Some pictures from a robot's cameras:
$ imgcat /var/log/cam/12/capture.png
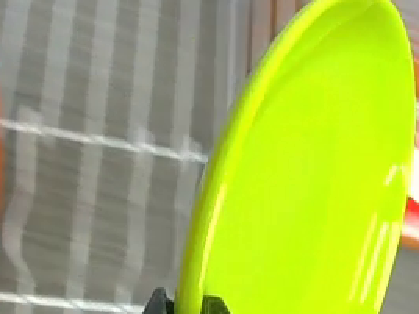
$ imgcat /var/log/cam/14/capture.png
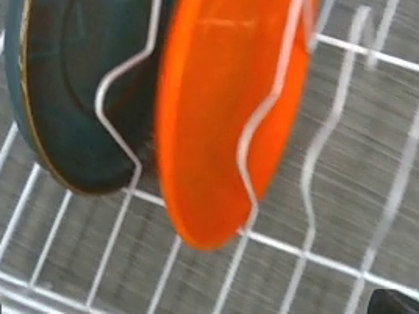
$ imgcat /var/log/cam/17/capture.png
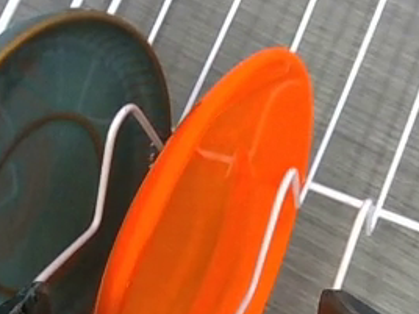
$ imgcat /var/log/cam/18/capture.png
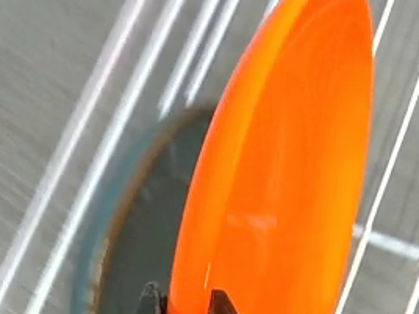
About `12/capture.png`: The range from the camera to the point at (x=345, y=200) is 21.5 cm.
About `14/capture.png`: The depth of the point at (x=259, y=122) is 27.1 cm.
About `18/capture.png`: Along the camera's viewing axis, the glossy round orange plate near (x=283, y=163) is 20.4 cm out.
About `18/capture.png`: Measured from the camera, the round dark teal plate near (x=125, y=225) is 19.8 cm away.
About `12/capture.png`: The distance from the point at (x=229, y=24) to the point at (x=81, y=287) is 24.1 cm.
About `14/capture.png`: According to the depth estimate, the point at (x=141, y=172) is 31.7 cm from the camera.
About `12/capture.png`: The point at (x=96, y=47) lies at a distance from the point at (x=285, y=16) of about 13.7 cm.
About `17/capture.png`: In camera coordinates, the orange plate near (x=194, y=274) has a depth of 20.0 cm.
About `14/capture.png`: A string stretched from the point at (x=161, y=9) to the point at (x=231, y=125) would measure 6.5 cm.
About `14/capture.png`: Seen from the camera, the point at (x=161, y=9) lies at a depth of 28.7 cm.
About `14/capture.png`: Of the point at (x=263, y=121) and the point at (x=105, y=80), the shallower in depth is the point at (x=105, y=80).
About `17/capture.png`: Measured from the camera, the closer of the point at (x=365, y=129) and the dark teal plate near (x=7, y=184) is the dark teal plate near (x=7, y=184).
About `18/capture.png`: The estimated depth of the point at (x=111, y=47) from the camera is 36.7 cm.
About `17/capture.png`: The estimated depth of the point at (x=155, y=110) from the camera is 24.6 cm.
